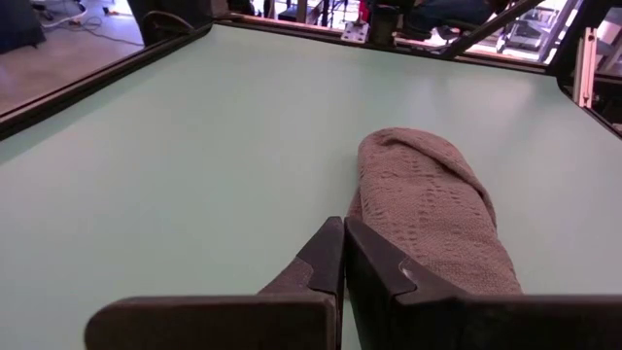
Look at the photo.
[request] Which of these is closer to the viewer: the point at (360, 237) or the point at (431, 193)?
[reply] The point at (360, 237).
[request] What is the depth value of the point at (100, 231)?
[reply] ~9.4 inches.
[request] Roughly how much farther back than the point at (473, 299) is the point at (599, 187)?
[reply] ~12.4 inches.
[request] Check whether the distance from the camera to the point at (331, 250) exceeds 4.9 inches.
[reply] No.
